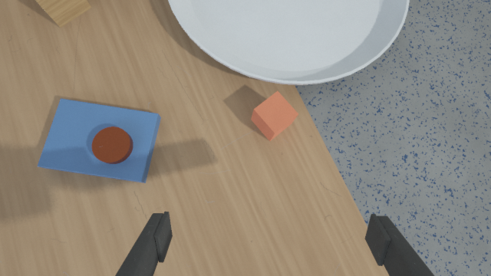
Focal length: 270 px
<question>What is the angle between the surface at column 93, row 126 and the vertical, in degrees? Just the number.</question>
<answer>90</answer>
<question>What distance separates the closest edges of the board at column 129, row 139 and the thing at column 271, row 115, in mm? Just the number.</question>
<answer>74</answer>
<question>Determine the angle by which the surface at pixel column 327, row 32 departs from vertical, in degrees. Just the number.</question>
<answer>90</answer>
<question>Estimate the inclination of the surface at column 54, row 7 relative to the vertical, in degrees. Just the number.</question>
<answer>0</answer>
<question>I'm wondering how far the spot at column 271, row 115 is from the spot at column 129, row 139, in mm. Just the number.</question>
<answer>106</answer>
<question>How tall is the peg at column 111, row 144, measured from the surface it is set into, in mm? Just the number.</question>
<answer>7</answer>
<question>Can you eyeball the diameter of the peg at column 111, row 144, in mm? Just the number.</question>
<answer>27</answer>
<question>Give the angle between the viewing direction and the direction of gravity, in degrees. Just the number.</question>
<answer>15</answer>
